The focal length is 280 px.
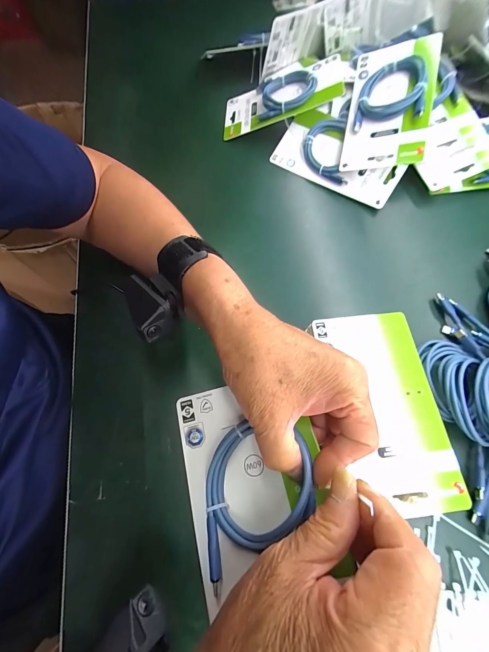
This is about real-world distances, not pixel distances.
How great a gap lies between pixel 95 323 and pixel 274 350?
233 mm

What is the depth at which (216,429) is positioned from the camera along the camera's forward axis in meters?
0.218

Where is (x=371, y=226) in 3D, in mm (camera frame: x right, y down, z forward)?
(177, -140, 389)

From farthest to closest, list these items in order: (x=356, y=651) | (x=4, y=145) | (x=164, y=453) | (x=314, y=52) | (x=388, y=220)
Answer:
(x=314, y=52) > (x=388, y=220) > (x=164, y=453) > (x=4, y=145) > (x=356, y=651)

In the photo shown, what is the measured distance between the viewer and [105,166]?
28.1 centimetres

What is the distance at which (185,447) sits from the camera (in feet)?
0.706

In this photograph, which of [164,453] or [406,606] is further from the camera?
[164,453]

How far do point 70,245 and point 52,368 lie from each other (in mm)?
426

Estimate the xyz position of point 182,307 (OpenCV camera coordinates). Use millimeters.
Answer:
(-53, -15, 236)

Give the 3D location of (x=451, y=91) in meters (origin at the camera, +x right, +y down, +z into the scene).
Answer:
(0.277, -0.313, 0.372)

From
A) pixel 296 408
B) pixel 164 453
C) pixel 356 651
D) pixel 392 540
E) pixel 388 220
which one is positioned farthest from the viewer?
pixel 388 220

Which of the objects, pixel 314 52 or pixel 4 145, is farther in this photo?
pixel 314 52

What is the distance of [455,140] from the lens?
0.373 meters

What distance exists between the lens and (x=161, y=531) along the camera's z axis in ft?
0.832

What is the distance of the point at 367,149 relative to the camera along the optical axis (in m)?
0.372

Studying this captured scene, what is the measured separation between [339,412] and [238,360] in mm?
70

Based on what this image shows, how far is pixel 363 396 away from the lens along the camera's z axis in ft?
0.555

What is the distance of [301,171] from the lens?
41.7 centimetres

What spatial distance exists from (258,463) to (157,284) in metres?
0.161

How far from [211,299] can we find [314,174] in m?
0.318

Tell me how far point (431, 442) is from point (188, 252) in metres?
0.269

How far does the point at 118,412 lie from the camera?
0.928ft

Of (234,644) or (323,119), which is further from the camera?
(323,119)
